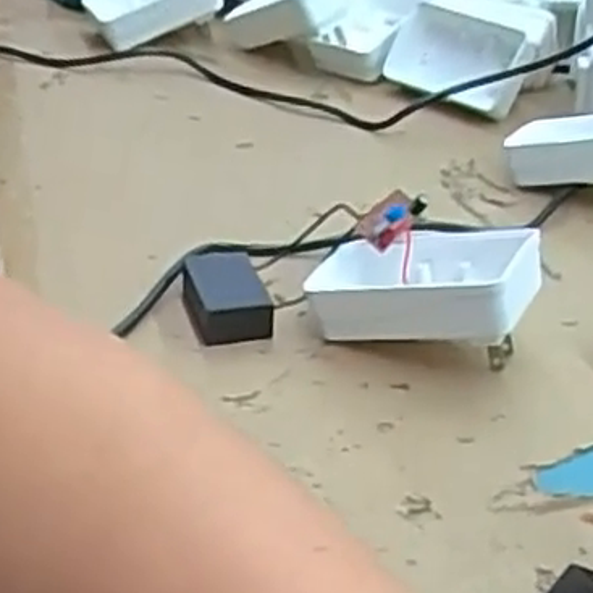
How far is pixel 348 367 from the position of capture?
42.8 cm

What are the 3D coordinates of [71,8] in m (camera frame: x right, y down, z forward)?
(-0.170, -0.217, 0.835)

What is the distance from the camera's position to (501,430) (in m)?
0.40

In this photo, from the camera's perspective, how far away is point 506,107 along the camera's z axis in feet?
2.23

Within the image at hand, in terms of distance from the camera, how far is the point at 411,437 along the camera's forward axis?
0.39m

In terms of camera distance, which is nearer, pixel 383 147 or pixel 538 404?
pixel 538 404

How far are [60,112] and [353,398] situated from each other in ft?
1.29

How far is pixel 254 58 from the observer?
2.529ft

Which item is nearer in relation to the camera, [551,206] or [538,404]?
[538,404]

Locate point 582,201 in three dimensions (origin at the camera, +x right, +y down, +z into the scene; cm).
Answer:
(15.8, -5.2, 56.9)

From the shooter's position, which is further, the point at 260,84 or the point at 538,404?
the point at 260,84

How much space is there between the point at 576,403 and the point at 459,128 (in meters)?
0.30

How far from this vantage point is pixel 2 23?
0.85 meters

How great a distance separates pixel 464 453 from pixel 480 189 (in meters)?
0.24

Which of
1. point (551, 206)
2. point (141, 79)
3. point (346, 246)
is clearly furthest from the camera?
point (141, 79)

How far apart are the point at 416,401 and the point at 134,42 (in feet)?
1.45

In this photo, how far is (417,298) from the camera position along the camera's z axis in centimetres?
40.6

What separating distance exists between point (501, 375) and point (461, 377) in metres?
0.02

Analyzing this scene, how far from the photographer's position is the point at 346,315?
1.400 ft

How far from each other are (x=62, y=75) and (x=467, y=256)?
0.38m

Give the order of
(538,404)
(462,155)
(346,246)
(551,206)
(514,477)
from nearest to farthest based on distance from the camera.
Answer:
(514,477), (538,404), (346,246), (551,206), (462,155)

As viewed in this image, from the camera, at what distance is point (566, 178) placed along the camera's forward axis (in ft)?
1.87

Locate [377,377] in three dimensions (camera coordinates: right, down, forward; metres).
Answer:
(0.033, 0.033, 0.422)
